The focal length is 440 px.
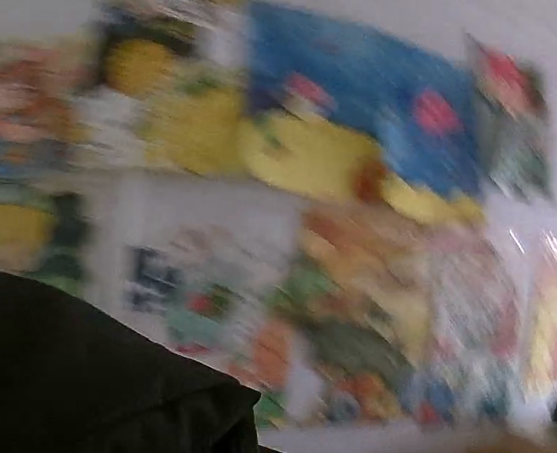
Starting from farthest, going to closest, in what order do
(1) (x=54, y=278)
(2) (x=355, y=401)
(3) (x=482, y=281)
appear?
(3) (x=482, y=281), (2) (x=355, y=401), (1) (x=54, y=278)

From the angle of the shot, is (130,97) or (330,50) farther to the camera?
(330,50)

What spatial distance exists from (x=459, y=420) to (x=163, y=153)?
752mm

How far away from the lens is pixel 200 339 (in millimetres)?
639

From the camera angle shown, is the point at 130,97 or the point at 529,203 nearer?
the point at 130,97

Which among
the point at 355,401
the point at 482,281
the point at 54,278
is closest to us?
the point at 54,278

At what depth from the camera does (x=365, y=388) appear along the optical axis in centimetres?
71.3

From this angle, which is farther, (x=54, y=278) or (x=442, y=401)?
(x=442, y=401)

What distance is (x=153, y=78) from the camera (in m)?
0.654

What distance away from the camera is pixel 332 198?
72.8 cm

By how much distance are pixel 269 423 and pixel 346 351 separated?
0.583 feet

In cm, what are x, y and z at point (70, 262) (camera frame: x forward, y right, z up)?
(59.6, -31.1, -4.8)

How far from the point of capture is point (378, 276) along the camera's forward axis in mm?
742

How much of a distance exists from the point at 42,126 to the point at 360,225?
550mm

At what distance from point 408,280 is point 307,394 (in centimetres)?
27.2

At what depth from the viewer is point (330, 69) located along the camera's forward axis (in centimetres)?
76.6

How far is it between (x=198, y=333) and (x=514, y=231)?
70.0cm

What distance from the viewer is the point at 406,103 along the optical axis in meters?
0.807

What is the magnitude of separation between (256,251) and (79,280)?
0.910 ft

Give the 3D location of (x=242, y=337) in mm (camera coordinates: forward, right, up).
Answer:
(659, -55, -174)

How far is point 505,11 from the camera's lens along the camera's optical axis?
0.973 meters

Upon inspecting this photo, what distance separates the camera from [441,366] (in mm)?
765

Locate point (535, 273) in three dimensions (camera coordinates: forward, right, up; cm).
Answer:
(87.1, 59.4, -8.2)
